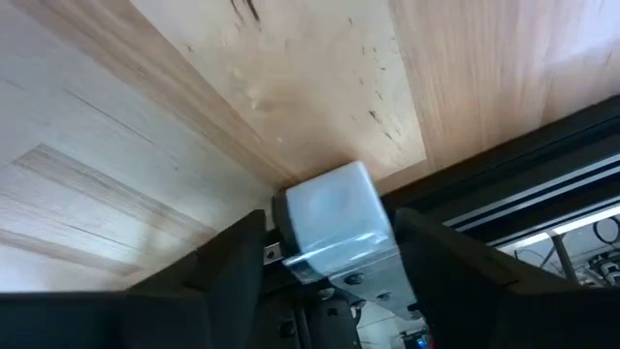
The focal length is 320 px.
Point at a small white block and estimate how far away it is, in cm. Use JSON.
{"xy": [334, 218], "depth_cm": 9.4}
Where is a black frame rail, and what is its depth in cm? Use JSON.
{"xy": [542, 184], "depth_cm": 11.3}
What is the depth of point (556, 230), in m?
0.167
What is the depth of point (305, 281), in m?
0.103
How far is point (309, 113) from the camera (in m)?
0.090
